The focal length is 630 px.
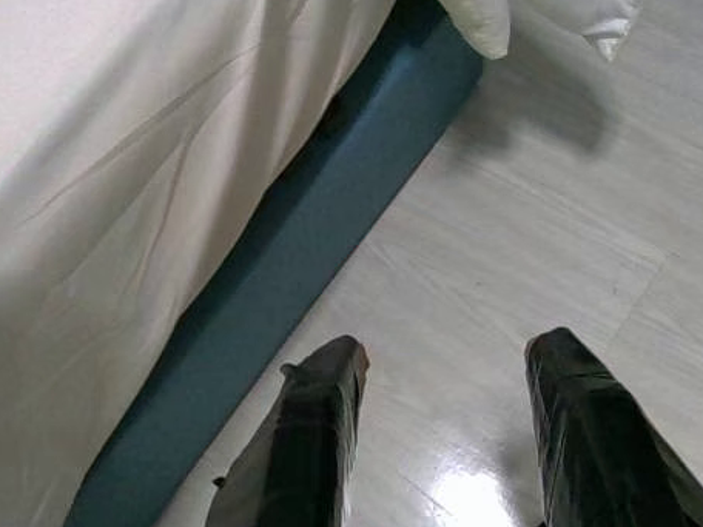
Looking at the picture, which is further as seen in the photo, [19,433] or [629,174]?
[629,174]

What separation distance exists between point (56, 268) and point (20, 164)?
0.063m

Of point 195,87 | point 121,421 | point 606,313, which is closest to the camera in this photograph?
point 195,87

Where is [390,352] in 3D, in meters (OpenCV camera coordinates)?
(0.046, 0.101, 0.708)

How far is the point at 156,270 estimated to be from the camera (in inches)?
16.96

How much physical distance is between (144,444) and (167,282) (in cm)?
20.3

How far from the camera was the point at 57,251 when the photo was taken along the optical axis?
14.39 inches

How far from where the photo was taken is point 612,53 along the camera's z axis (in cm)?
47.6

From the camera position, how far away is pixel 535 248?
70.9 centimetres

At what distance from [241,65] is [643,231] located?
0.497 meters

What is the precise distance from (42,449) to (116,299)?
0.392 feet

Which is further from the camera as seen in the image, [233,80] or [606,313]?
[606,313]

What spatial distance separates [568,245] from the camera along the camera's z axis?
0.701 m

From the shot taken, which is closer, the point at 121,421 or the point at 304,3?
the point at 304,3

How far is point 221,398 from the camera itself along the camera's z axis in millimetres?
667

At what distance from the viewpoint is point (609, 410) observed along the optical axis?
2.95 inches

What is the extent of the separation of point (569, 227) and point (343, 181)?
0.916 feet

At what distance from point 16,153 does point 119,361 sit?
0.547 ft

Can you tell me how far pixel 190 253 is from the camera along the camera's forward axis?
1.460 feet

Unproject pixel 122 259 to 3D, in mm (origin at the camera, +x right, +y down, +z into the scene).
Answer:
(-144, -2, 403)

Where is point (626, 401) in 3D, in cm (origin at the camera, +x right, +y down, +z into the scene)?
(3.5, 1.8, 7.7)

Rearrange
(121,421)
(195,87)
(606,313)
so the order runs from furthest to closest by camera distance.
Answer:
(606,313) → (121,421) → (195,87)

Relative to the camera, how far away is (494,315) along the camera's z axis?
2.277 ft
